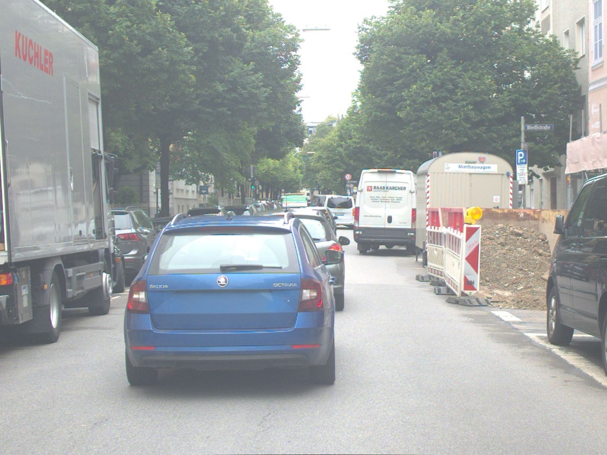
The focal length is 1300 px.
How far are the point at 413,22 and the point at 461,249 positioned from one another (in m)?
24.4

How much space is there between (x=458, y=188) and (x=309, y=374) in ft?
74.5

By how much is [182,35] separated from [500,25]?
62.0 ft

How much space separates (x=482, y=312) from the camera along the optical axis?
1938 cm

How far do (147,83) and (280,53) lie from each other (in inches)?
524

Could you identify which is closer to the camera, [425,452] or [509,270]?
[425,452]

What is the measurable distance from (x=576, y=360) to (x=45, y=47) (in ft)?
21.5

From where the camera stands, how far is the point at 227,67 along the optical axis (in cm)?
3528

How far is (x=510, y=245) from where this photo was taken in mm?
23205

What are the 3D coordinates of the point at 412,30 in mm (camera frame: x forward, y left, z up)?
(45895, -3841, 6924)

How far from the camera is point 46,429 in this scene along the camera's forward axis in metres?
9.04

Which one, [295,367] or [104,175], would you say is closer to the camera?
[295,367]

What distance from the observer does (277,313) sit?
998 cm

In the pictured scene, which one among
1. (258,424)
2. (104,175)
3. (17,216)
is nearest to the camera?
(258,424)

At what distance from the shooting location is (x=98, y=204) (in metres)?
17.0

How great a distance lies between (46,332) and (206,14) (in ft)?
57.1

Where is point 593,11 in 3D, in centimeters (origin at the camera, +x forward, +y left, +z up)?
(4782, -1067, 790)

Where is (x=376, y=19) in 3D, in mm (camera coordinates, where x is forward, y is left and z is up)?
(48202, -2718, 7659)

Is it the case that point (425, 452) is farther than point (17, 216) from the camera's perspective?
No

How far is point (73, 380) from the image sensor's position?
11.7m

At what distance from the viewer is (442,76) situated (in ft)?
147

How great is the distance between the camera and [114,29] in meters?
29.3

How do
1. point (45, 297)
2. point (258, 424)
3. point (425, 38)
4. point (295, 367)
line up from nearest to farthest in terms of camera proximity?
1. point (258, 424)
2. point (295, 367)
3. point (45, 297)
4. point (425, 38)
